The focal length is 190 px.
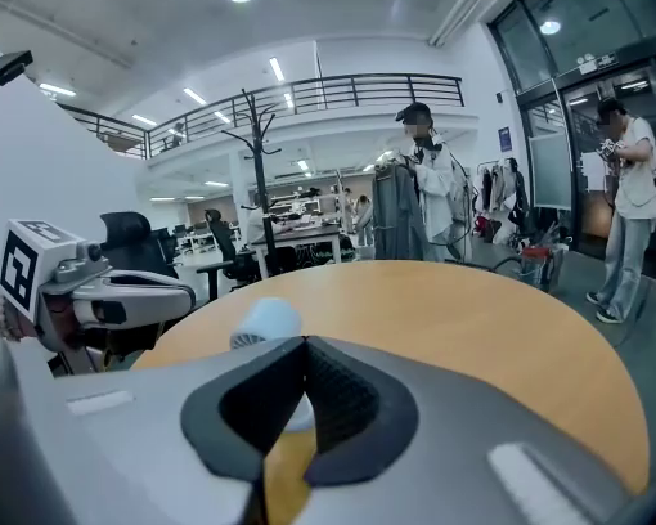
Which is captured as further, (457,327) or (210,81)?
(210,81)

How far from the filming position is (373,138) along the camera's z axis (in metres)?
3.512

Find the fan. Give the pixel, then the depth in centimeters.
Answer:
[263, 321], 16.0 centimeters

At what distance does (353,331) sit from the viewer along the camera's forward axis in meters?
0.397

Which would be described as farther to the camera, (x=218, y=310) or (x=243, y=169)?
(x=243, y=169)

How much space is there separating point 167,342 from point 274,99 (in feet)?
14.405

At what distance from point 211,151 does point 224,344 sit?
4.056 meters

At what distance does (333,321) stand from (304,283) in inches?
9.77

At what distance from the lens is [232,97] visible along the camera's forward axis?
286.7 centimetres

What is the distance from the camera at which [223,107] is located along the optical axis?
3005mm

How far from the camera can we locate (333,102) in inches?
118.30

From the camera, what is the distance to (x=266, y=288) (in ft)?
2.107

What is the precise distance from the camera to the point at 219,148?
300.4 cm

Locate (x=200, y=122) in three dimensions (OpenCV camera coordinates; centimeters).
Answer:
(-276.0, -301.8, 307.6)

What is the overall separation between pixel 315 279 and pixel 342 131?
3331mm

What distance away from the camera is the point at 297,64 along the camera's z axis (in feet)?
10.209

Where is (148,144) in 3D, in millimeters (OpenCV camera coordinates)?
(-4191, -2701, 2968)
